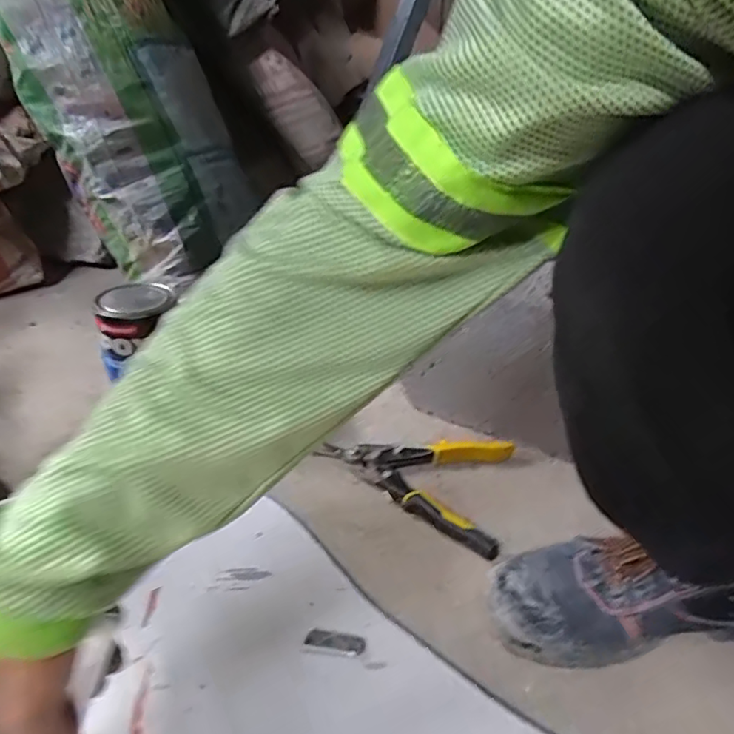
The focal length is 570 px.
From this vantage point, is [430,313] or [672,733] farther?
[672,733]

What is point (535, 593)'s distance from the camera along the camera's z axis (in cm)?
46.6

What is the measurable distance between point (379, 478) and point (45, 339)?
0.60 m

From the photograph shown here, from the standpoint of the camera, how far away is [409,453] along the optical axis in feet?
2.18

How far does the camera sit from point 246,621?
481 millimetres

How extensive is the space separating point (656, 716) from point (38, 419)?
731 millimetres

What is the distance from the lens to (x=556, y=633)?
45.9 cm

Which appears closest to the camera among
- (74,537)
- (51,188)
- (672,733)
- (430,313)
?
(74,537)

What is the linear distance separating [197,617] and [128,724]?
0.297ft

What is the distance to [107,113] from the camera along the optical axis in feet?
2.80

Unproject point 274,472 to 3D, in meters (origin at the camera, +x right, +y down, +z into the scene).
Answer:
(-0.050, 0.057, 0.307)

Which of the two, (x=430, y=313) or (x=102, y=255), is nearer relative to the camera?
(x=430, y=313)

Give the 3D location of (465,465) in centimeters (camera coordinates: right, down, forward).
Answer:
(11.8, 11.7, 67.2)

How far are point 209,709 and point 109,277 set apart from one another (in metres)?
0.86

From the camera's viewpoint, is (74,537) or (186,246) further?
(186,246)

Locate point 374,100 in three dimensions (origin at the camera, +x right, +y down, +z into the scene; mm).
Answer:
(4, -135, 288)

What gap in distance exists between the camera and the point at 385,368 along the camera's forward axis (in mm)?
307

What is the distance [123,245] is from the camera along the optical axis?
90.8 centimetres

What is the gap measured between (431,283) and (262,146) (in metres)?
0.94

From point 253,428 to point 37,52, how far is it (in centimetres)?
86.3

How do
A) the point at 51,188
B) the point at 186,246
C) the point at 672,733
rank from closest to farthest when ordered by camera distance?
the point at 672,733 < the point at 186,246 < the point at 51,188

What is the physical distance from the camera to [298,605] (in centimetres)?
49.5

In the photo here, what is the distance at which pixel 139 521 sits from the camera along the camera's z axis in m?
0.27
